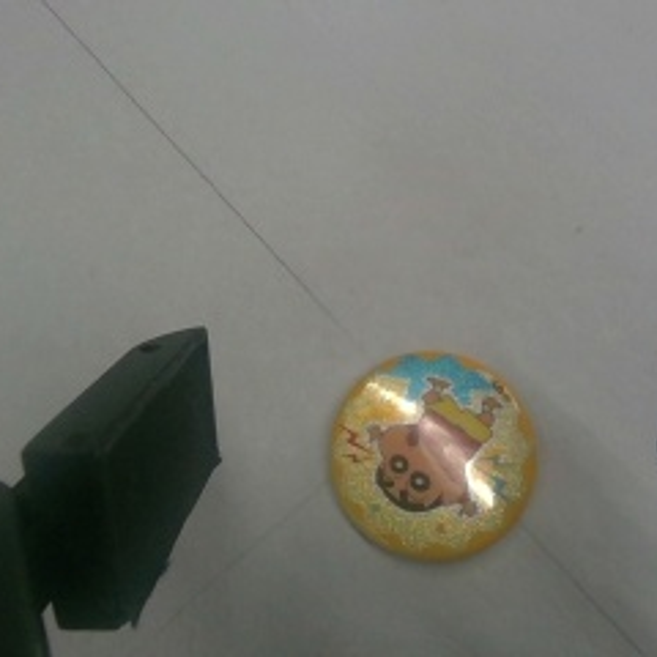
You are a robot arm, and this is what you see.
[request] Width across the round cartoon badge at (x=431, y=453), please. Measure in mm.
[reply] 43 millimeters
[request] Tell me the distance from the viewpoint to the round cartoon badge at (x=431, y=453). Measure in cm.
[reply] It's roughly 12.5 centimeters from the lens.
